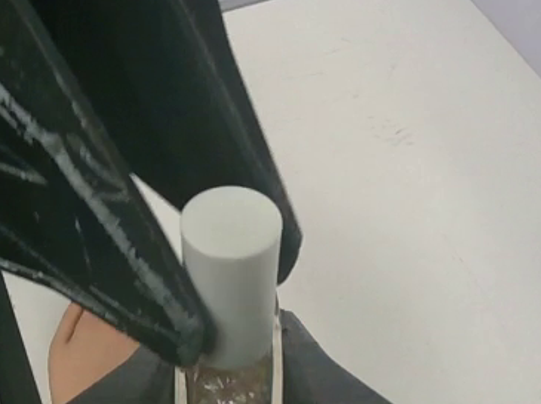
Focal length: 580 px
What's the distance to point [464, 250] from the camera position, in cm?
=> 63 cm.
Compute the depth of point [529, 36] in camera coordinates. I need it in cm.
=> 78 cm.
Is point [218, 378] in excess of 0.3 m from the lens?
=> No.
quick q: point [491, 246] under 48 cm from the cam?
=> No.
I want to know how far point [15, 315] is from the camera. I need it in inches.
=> 21 in.
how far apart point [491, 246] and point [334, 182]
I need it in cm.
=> 18 cm.
